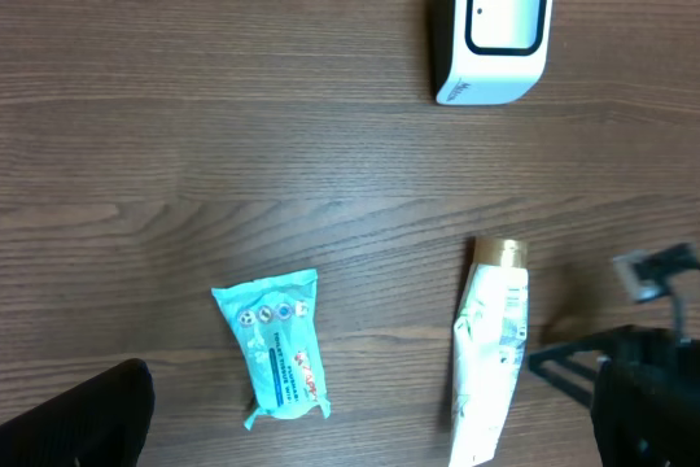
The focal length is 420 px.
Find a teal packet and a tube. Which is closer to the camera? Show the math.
Teal packet: at (267, 305), depth ≈ 35.0 cm
Tube: at (491, 318), depth ≈ 39.0 cm
Compare the depths: 35.0 < 39.0
Closer: teal packet
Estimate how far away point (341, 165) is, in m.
0.389
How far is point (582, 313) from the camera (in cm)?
43.7
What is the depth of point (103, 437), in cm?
8.1
